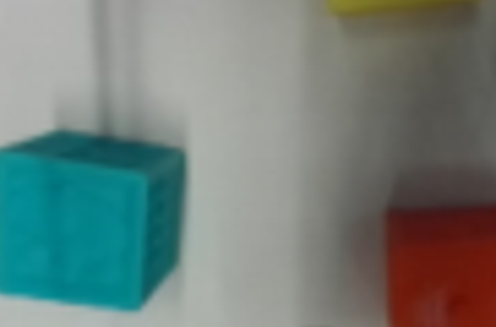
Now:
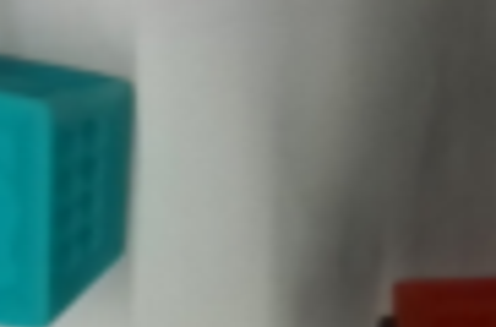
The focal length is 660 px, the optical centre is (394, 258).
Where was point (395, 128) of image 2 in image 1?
[359, 177]
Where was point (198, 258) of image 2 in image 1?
[229, 266]
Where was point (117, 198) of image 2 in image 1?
[175, 227]
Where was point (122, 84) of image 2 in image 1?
[179, 153]
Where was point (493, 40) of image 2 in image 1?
[422, 120]
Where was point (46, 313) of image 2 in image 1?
[138, 300]
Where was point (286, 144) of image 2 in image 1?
[287, 188]
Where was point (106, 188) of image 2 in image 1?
[170, 220]
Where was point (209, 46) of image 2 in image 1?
[236, 126]
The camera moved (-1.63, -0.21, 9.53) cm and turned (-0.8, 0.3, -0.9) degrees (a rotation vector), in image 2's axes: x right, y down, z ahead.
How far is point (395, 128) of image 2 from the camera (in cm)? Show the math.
In image 1: (359, 177)
Lens distortion: small
Without the rotation = (359, 177) rotated by (0.8, -0.3, 0.9) degrees = (357, 167)
Disparity in y = 167 - 128 = 39 px
Pixels from centre = 167 - 258 = -91 px
Depth = (focal length * move down - pixels from centre * move ahead) / disparity = (660 * (-0.21) - (-91) * 9.53) / 39 = (-138.6 - (-867.23)) / 39 = 728.63 / 39 = 18.7 cm
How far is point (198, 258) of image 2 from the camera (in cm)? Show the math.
In image 1: (229, 266)
Lens distortion: small
Without the rotation = (229, 266) rotated by (0.8, -0.3, 0.9) degrees = (225, 254)
Disparity in x = 225 - 198 = 27 px
Pixels from centre = 225 - 394 = -169 px
Depth = (focal length * move right - pixels from centre * move ahead) / disparity = (660 * (-1.63) - (-169) * 9.53) / 27 = (-1075.8 - (-1610.57)) / 27 = 534.77 / 27 = 19.8 cm
